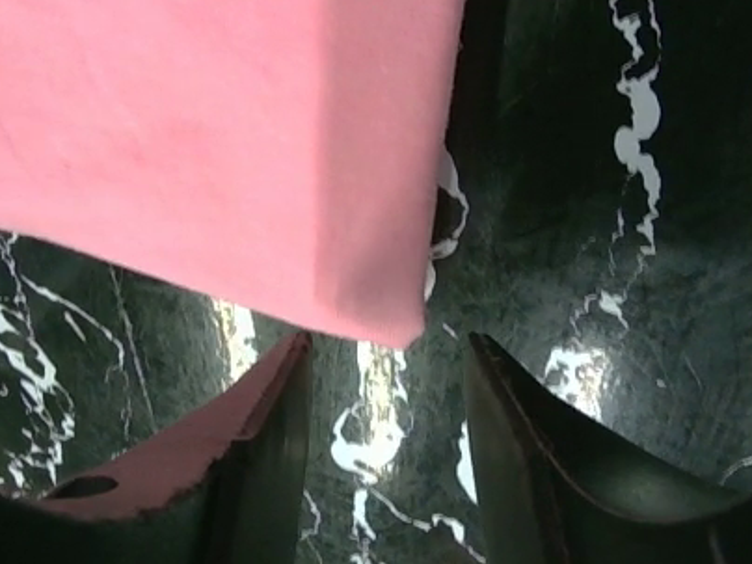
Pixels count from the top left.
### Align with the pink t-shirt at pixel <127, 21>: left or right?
Left.

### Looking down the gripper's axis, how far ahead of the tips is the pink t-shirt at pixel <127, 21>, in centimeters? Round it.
5 cm.

